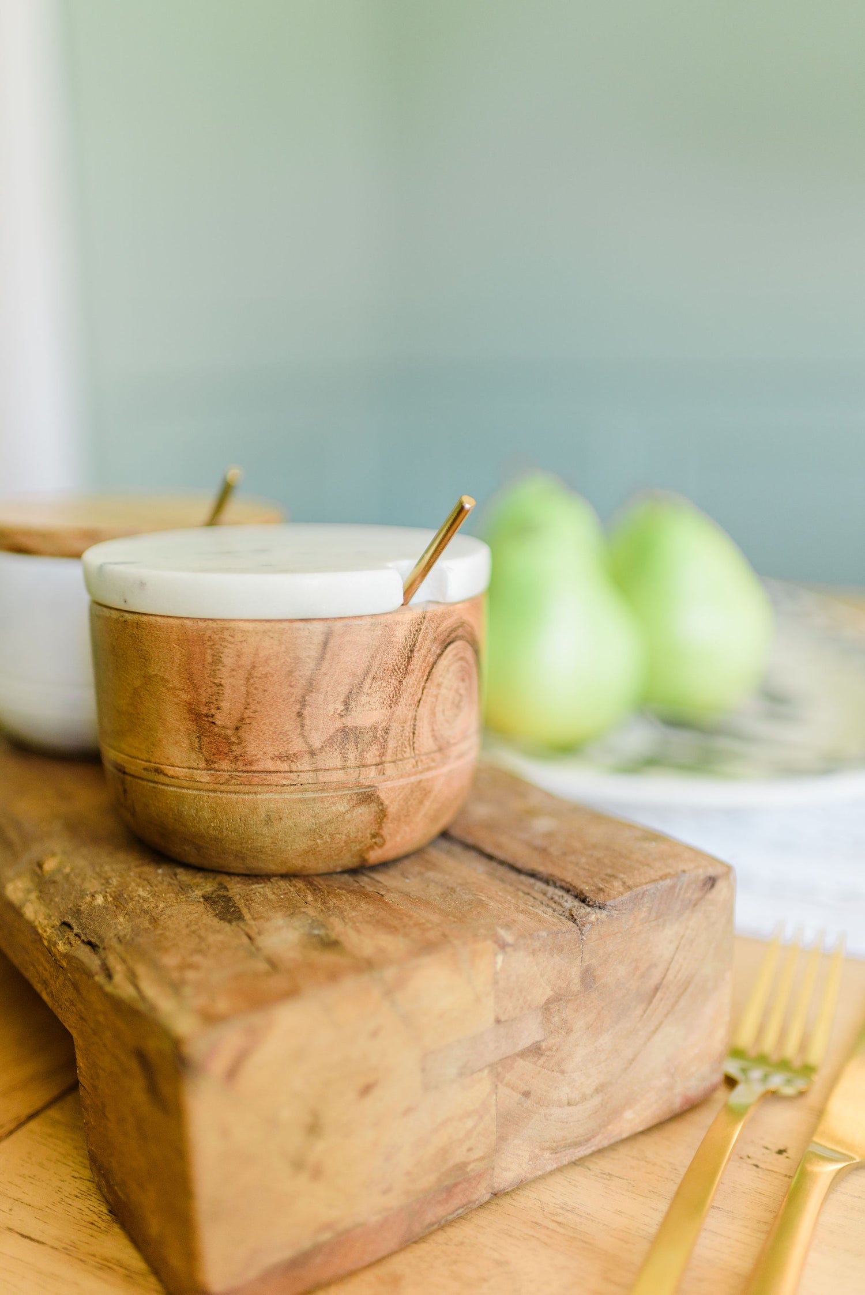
Input: Tell me the distance between the camera and the white marble lid at (280, 570). In cm, please.
Output: 29.0 cm
Input: distance between the white marble lid at (280, 570) and the green pear at (555, 622)? In cm, please.
Output: 27.1 cm
Input: Pick the farther one: the green pear at (555, 622) or the gold spoon at (436, 547).
Output: the green pear
Input: From this vantage point, how far off is the spot at pixel (266, 607)? In cm, please.
Output: 28.3 cm
Input: What is the true 3D distance from the gold spoon at (436, 547) to the spot at pixel (266, 607)? In cm, please.
Output: 3.9 cm
